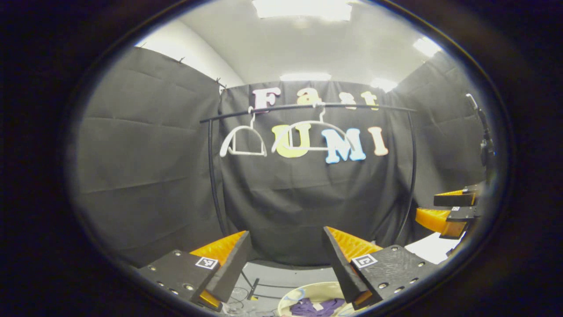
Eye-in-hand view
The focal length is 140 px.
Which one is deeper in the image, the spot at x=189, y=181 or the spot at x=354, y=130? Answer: the spot at x=354, y=130
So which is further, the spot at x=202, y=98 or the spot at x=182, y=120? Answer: the spot at x=202, y=98
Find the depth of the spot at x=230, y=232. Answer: 110.8 centimetres
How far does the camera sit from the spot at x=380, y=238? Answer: 93.2 centimetres
